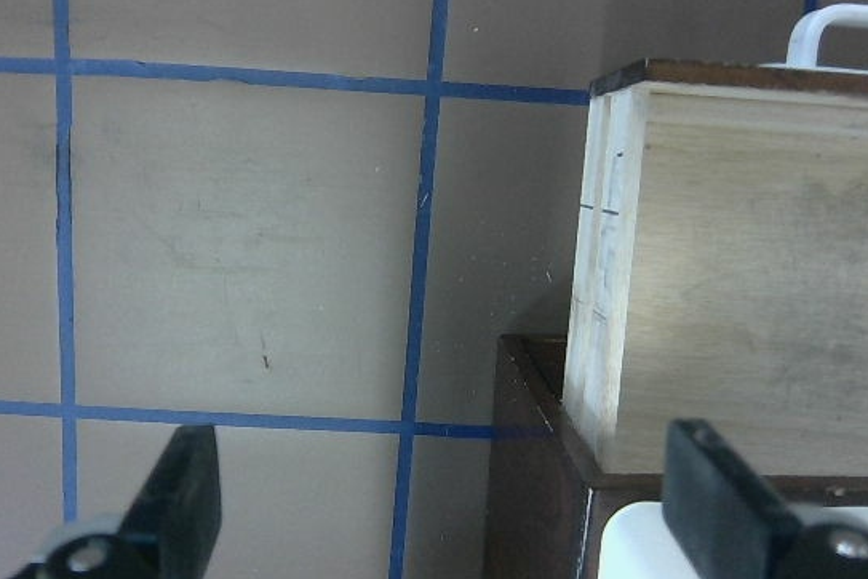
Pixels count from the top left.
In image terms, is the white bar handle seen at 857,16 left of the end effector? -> No.
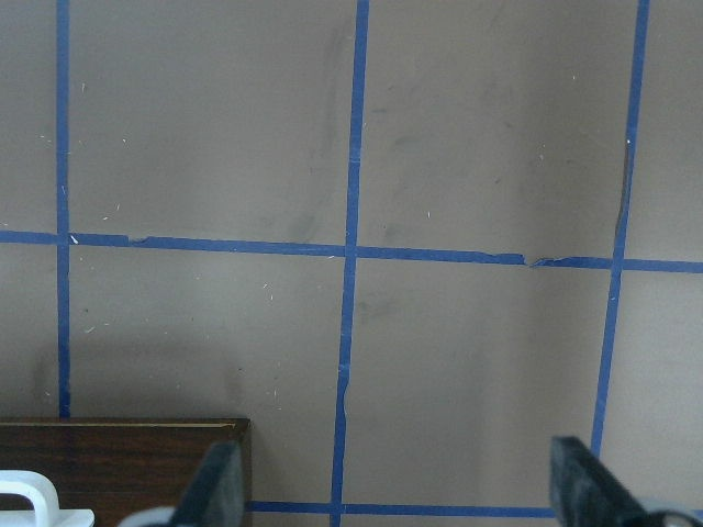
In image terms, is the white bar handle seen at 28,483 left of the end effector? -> Yes.
